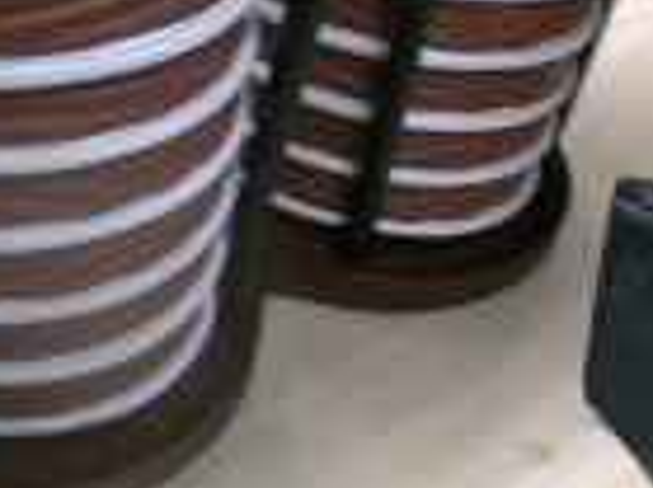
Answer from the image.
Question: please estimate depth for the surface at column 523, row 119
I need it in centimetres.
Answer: 22.2 centimeters

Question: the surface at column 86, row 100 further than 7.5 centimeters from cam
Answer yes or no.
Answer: yes

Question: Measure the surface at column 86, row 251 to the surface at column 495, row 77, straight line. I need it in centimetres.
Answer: 9.8 centimeters

